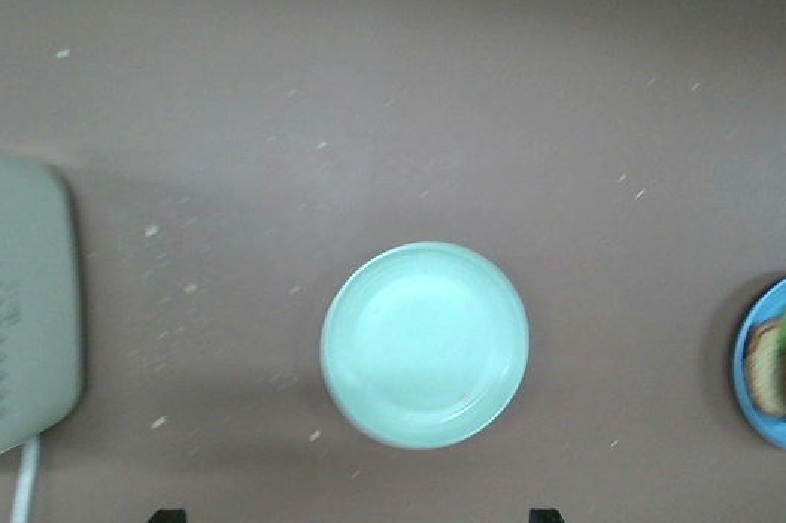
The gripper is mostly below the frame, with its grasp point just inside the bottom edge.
Operator: Distance of the pale mint-green plate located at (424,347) from the lens? Answer in a sentence.
Robot: The estimated depth of the pale mint-green plate from the camera is 22.6 in.
Operator: How far must I translate sideways so my jaws align with the pale mint-green plate? Answer in a sentence.
Robot: In the left-right direction, the pale mint-green plate is displaced from the claw by 1.4 in to the right.
